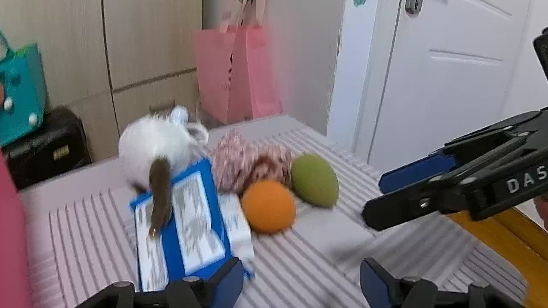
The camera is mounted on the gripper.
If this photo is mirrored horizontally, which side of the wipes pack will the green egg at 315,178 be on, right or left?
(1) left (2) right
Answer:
(1) left
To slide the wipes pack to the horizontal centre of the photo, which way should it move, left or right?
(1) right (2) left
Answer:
(1) right
